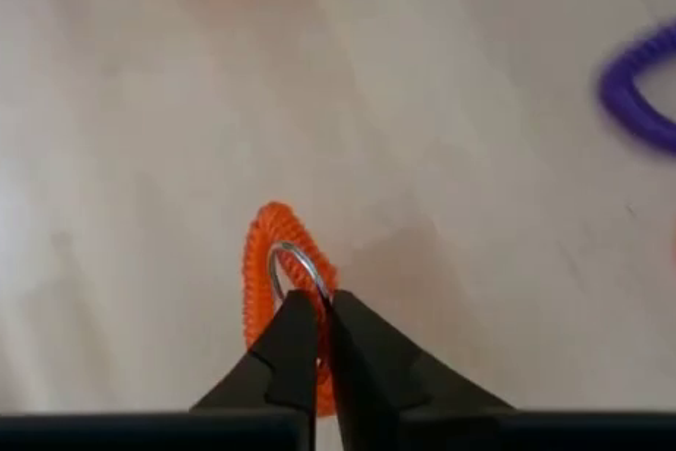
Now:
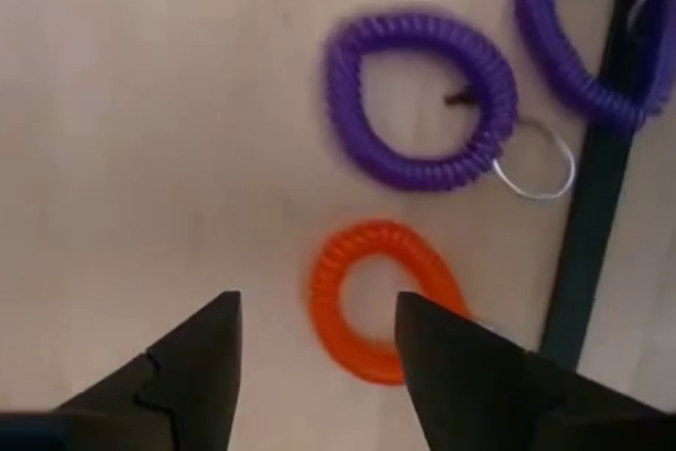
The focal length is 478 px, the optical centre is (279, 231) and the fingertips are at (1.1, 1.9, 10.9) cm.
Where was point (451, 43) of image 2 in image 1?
out of view
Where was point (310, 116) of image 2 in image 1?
[611, 140]
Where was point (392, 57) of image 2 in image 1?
[659, 68]
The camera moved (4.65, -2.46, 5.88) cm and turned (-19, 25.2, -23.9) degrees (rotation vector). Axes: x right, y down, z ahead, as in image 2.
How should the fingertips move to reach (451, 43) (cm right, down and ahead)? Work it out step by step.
In image 1: out of view, so can't triangulate
Depth by eye ≈ 12.8 cm
Right of the camera = (x - centre x) × depth / focal length = (451 - 279) × 12.8 / 478 = 4.6 cm
Down from the camera = (y - centre y) × depth / focal length = (43 - 231) × 12.8 / 478 = -5.0 cm
From the fingertips = (right, down, depth) - fingertips = (4.6, -5.0, 12.8) - (1.1, 1.9, 10.9) = (3.5, -6.9, 1.9) cm
Between the fingers? no
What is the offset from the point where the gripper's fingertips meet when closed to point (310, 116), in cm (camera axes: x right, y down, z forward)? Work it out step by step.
In image 1: (611, 140)
Lens distortion: small
Without the rotation = (611, 140) rotated by (19, -25.2, 23.9) degrees = (413, 89)
Shift in x = 413 - 310 = 103 px
Pixels from centre = 413 - 279 = 134 px
Depth = (focal length × move right - pixels from centre × move ahead) / shift = (478 × 4.65 - 134 × 5.88) / 103 = (2222.7 - 787.92) / 103 = 1434.78 / 103 = 13.9 cm
Right of the camera = (x - centre x) × depth / focal length = (310 - 279) × 13.9 / 478 = 0.9 cm
Down from the camera = (y - centre y) × depth / focal length = (116 - 231) × 13.9 / 478 = -3.3 cm
From the fingertips = (right, down, depth) - fingertips = (0.9, -3.3, 13.9) - (1.1, 1.9, 10.9) = (-0.2, -5.2, 3.0) cm
Between the fingers? no
